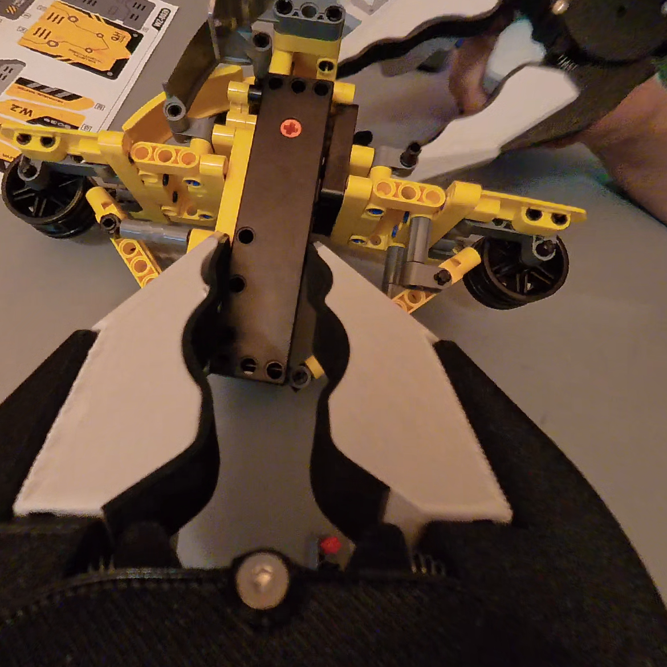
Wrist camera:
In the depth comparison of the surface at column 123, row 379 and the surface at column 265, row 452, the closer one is the surface at column 123, row 379.
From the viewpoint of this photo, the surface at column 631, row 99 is 272 mm away.
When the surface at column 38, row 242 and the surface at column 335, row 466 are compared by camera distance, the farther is the surface at column 38, row 242.
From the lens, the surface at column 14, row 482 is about 63 mm away.
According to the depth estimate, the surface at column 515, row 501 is 71 mm from the camera.
